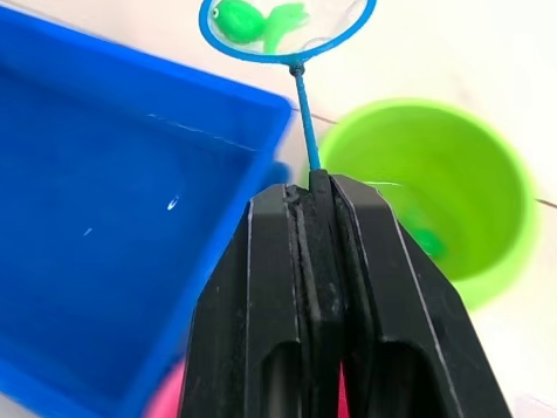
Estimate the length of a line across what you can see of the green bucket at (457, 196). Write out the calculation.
Real size: about 10.8 cm
Endpoints: (365, 106), (524, 262)
Size in the image = sqrt((524 - 365)^2 + (262 - 106)^2) = 223 px
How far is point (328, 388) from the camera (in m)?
0.061
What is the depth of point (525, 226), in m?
0.217
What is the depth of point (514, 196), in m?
0.230
